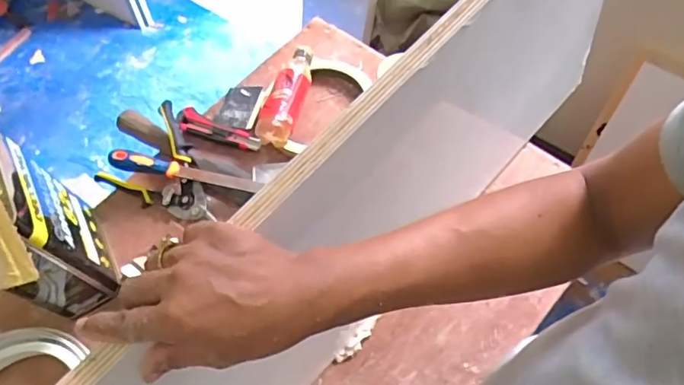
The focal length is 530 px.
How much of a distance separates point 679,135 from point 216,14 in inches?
84.09

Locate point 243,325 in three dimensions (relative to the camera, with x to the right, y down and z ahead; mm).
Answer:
(-62, 83, 334)

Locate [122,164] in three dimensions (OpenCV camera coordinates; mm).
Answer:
(-328, -42, 798)

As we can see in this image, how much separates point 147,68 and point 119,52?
11.8cm

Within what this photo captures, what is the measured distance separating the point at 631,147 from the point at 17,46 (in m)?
2.331

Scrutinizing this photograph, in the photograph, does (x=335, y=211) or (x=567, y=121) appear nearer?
(x=335, y=211)

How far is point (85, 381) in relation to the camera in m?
0.354

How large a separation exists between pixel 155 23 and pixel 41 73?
48.6 cm

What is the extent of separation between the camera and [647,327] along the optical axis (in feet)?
0.882

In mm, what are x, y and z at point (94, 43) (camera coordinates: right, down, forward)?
(-957, -576, 2066)

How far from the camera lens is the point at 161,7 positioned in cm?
212.0

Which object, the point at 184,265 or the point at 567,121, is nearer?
the point at 184,265

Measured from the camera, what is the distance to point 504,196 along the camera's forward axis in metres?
0.409

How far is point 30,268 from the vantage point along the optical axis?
0.560 meters

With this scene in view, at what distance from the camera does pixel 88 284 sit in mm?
706

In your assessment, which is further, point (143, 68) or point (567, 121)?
point (143, 68)

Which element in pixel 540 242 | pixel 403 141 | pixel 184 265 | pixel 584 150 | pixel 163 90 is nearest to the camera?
pixel 184 265

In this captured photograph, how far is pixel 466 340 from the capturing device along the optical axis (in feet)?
2.200

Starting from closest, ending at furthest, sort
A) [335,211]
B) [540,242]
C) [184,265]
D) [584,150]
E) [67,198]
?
1. [184,265]
2. [540,242]
3. [67,198]
4. [335,211]
5. [584,150]

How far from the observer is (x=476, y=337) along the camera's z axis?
671 mm

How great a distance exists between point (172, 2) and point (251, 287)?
81.72 inches

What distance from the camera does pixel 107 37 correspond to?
82.27 inches

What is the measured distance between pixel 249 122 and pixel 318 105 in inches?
4.64
